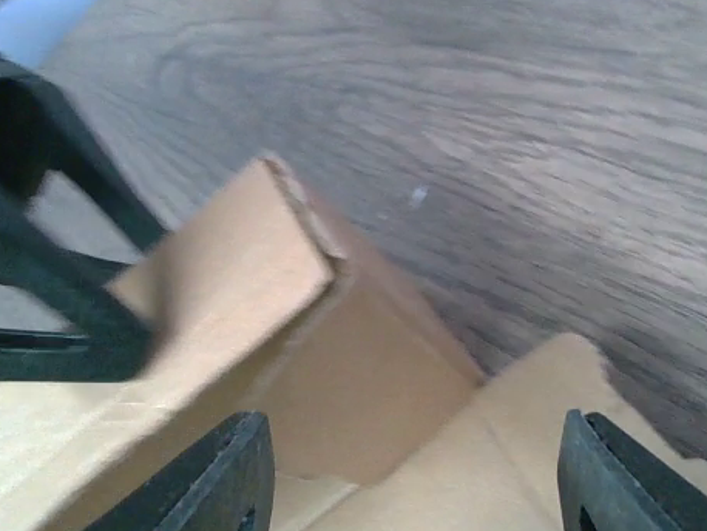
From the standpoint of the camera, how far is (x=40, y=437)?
160mm

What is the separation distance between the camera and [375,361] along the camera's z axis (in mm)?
160

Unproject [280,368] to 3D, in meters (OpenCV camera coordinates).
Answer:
(-0.017, 0.024, 0.146)

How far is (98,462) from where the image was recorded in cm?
14.7

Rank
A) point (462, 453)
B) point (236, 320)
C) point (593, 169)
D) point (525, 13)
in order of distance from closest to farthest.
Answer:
1. point (236, 320)
2. point (462, 453)
3. point (593, 169)
4. point (525, 13)

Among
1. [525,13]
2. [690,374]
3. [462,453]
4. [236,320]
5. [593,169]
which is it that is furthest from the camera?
[525,13]

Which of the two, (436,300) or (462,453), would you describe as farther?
(436,300)

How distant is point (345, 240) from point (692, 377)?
0.353ft

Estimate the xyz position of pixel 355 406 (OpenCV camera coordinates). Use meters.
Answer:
(0.001, 0.039, 0.169)

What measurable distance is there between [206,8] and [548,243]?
1.190ft

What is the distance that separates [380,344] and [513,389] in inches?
2.14

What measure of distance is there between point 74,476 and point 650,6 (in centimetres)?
26.0

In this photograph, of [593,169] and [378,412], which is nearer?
[378,412]

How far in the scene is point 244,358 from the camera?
143mm

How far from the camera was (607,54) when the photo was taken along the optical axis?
23.6cm

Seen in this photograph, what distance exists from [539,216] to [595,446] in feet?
0.487

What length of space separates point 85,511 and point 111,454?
0.055 ft

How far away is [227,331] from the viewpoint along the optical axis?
0.484 ft

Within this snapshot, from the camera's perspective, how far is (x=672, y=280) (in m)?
0.182

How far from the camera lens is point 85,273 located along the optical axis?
0.487 ft

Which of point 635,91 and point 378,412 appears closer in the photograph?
point 378,412

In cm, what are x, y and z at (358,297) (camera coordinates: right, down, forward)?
(0.1, 0.7, 14.2)

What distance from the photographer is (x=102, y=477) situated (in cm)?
14.7
